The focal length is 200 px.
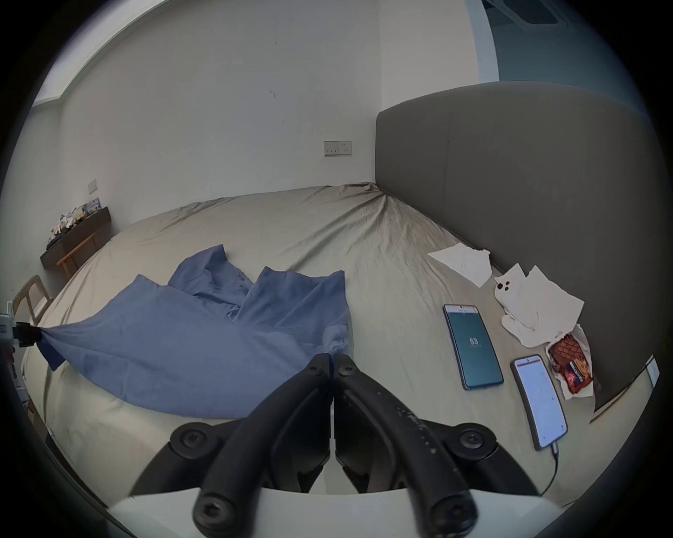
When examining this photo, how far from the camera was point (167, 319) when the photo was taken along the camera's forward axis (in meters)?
0.28

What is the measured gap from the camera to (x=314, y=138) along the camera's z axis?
105.5 cm

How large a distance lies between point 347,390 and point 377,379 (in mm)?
185

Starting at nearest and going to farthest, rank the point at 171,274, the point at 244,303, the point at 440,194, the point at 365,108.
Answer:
the point at 244,303
the point at 171,274
the point at 440,194
the point at 365,108

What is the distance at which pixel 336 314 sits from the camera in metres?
0.30

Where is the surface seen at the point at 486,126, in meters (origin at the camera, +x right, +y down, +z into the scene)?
(0.379, -0.362, 0.320)

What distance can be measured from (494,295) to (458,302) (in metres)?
0.11

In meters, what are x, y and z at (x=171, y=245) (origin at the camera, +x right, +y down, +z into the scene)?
(-0.630, -0.093, 0.589)

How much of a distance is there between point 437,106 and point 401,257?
555 millimetres

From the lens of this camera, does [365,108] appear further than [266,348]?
Yes

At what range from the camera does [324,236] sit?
1.860ft

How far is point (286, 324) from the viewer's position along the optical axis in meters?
0.29

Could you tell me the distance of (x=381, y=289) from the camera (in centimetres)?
37.7

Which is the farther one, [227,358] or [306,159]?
[306,159]

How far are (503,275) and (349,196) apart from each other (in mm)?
794

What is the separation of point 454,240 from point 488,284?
0.721 ft

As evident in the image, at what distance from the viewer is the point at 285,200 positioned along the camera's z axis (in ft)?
3.14

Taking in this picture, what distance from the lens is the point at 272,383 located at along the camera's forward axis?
208 mm

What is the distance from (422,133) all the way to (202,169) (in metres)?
1.28

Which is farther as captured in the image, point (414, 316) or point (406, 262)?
point (406, 262)

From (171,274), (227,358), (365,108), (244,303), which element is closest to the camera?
(227,358)

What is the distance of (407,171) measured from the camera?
2.587 ft

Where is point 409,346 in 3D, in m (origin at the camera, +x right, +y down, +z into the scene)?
(0.107, 0.113, 0.267)
